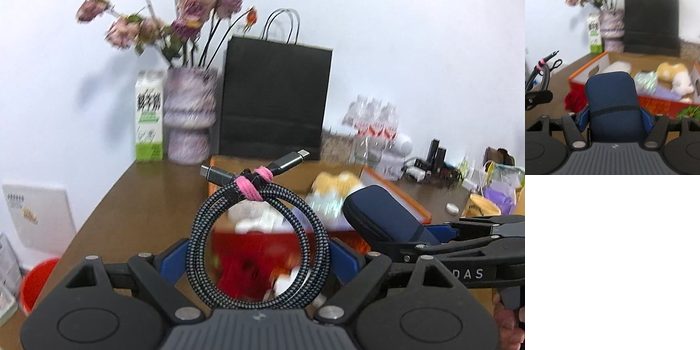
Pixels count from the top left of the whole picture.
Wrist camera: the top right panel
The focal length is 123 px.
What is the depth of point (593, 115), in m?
0.109
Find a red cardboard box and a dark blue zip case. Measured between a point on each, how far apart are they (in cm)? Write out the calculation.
Red cardboard box: pixel (696, 109), depth: about 19.2 cm
Dark blue zip case: pixel (612, 92), depth: about 11.9 cm
Difference across the image: about 16.2 cm
Depth difference = 19.2 - 11.9 = 7.3 cm
Distance = sqrt(difference across the image^2 + depth difference^2) = sqrt(16.2^2 + 7.3^2) = 17.8 cm
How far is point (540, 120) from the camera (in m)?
0.075
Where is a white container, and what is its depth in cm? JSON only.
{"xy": [618, 67], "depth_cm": 41.1}
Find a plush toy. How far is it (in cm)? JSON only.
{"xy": [676, 74], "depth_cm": 33.7}
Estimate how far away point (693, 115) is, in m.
0.202
